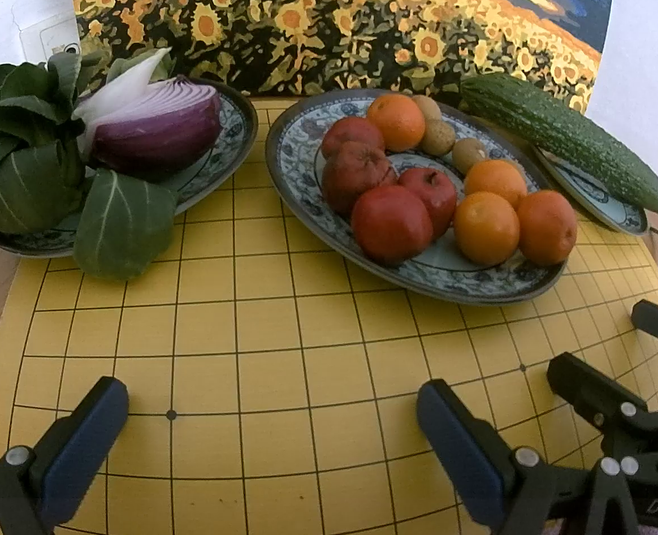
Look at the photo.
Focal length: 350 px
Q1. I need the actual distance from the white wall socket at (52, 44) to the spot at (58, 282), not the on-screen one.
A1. 249 millimetres

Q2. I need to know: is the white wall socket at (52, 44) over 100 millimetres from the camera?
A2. yes

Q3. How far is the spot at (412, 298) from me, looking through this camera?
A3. 145 millimetres

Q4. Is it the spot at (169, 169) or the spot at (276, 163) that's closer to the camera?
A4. the spot at (169, 169)

